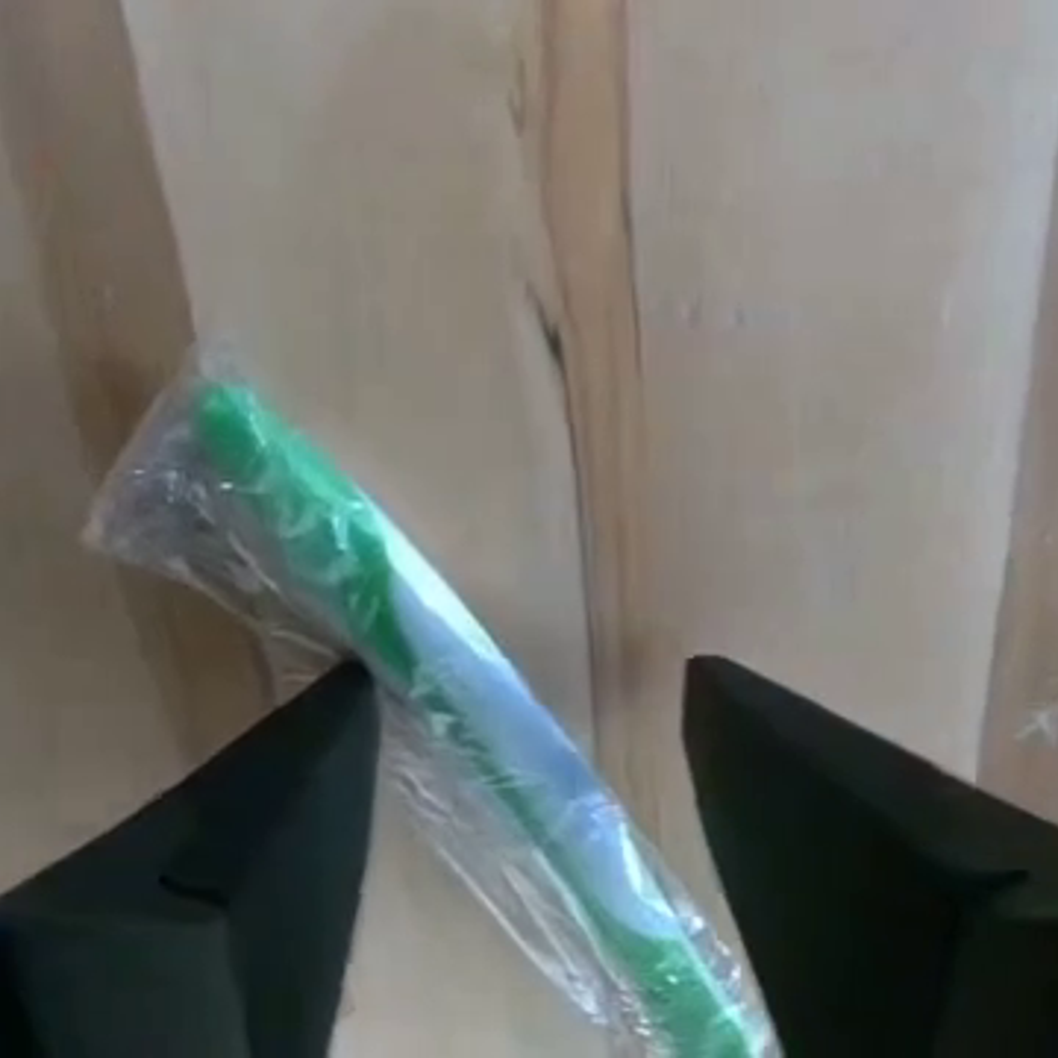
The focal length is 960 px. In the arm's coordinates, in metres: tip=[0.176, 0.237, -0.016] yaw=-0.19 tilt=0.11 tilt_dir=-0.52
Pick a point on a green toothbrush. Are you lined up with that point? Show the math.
Green toothbrush: at (374, 636)
Going straight down, the gripper lands at: (546, 689)
Offset right in the image ~ -0.019 m
Offset up in the image ~ 0.013 m
Image right, in the arm's axes = (cos(yaw), sin(yaw)) = (cos(-0.19), sin(-0.19)) = (0.982, -0.189)
Image up, in the arm's axes = (-sin(yaw), cos(yaw)) = (0.189, 0.982)
Move = offset right * image right + offset up * image up = -0.019 * (0.982, -0.189) + 0.013 * (0.189, 0.982) = (-0.016, 0.016) m
Goal = tip + move = (0.176, 0.237) + (-0.016, 0.016) = (0.160, 0.253) m
Distance to move = sqrt((-0.016)**2 + 0.016**2) = 0.023 m
Lined up (within 0.02 m)? 0.023 >= 0.02, so no
